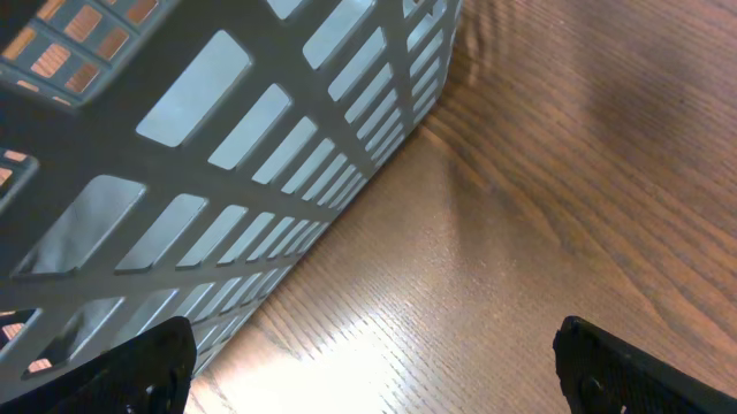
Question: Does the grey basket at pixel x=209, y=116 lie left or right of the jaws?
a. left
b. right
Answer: a. left

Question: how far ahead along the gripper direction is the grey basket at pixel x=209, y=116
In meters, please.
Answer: 0.012 meters.

